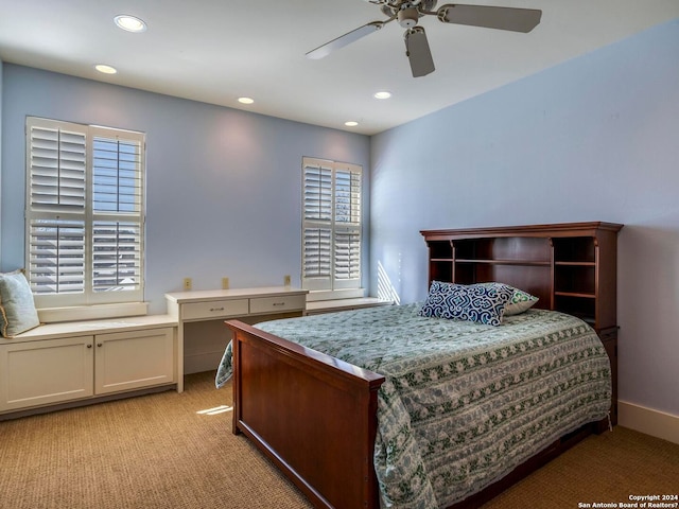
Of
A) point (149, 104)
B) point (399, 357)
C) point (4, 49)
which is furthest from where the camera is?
point (149, 104)

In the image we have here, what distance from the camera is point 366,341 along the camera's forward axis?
2.19 m

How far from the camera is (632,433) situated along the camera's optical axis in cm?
276

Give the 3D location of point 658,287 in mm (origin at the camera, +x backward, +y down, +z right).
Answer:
(-2697, 223, 2131)

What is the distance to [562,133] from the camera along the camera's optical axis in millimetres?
3205

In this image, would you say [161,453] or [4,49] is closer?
[161,453]

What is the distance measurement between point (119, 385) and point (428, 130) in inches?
150

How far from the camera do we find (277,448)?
89.0 inches

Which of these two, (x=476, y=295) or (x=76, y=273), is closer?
(x=476, y=295)

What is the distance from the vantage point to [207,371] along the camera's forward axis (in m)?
4.14

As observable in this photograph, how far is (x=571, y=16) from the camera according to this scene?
251 centimetres

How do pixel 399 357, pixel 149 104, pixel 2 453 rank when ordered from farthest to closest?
pixel 149 104, pixel 2 453, pixel 399 357

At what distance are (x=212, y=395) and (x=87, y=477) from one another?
1300mm

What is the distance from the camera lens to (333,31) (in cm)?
269

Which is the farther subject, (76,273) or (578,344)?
(76,273)

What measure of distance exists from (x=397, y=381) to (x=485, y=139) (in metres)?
2.89

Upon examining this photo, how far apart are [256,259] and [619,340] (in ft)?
10.8

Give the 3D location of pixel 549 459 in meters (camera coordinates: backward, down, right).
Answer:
(-2.37, 1.21, 1.23)

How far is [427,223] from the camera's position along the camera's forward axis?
440 cm

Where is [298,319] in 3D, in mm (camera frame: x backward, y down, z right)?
(-2840, 459, -287)

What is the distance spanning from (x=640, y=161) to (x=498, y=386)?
77.5 inches

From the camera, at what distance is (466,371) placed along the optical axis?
192cm

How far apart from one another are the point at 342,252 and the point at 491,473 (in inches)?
131
